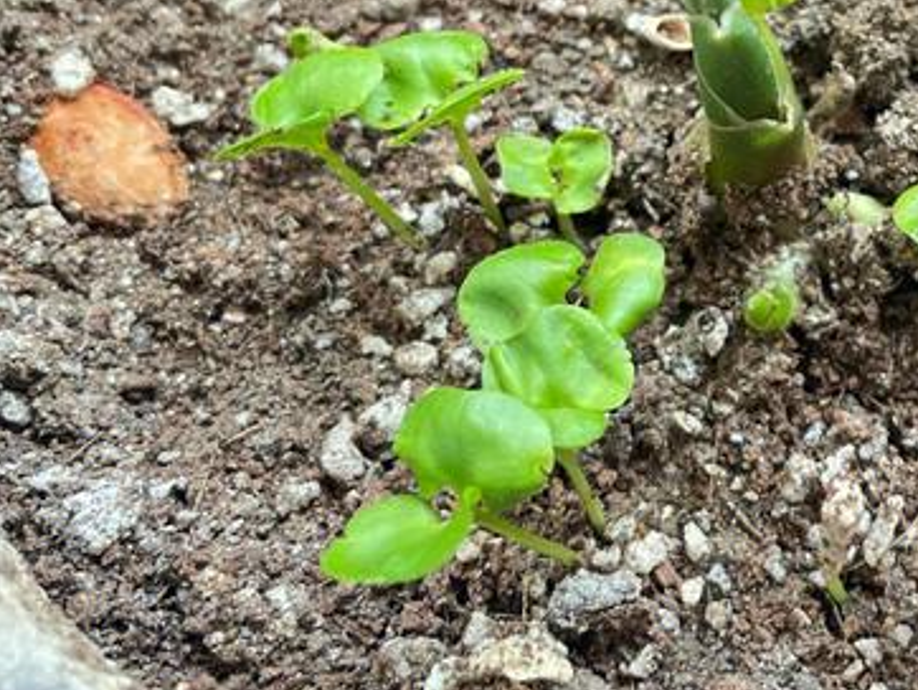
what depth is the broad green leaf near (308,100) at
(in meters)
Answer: Approximately 0.331 m.
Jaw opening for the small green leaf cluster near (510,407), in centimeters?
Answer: Approximately 3.0 cm.
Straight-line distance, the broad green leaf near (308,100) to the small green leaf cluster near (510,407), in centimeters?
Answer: Approximately 5.4 cm.
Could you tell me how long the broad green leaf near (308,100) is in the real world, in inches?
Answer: Approximately 0.9 in.
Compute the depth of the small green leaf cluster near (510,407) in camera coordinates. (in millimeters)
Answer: Approximately 302 mm.
